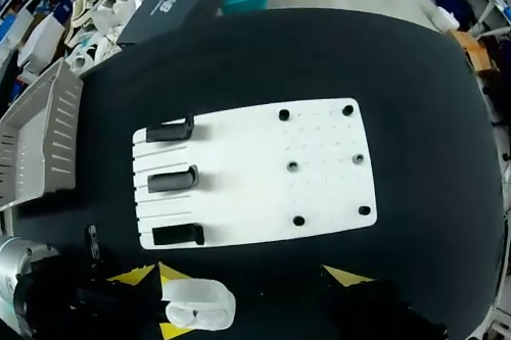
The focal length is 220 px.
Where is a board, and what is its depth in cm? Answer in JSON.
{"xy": [318, 163], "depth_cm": 23.3}
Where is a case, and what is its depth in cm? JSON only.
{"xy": [200, 304], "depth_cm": 12.3}
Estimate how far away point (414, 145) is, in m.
0.222
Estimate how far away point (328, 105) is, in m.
0.232
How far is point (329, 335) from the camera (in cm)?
22.9
